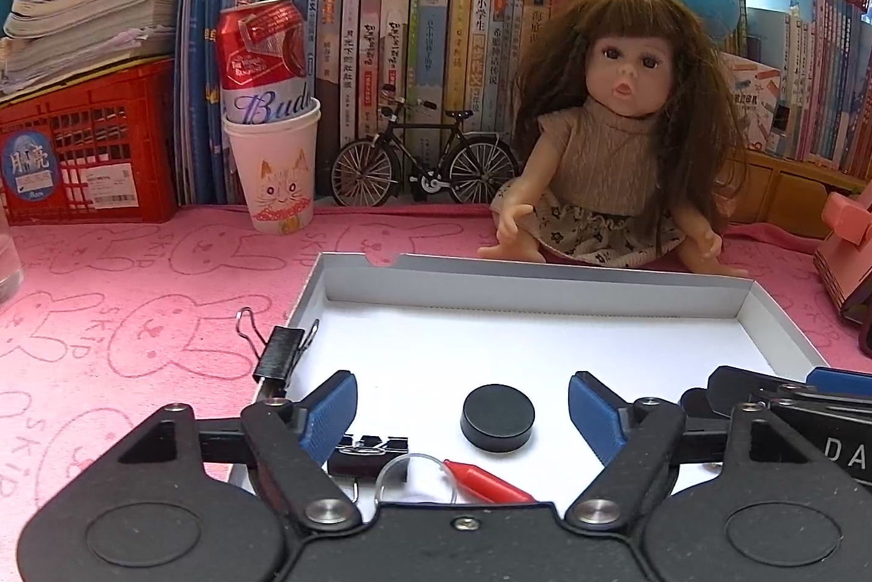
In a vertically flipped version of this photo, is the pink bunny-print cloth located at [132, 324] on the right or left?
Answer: Left
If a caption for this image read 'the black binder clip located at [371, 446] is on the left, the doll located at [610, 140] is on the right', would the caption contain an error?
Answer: No
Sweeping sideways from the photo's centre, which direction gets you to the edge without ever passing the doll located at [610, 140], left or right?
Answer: Left
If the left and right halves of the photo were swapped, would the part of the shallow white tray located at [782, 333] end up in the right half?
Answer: No
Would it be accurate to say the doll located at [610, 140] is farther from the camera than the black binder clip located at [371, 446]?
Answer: Yes
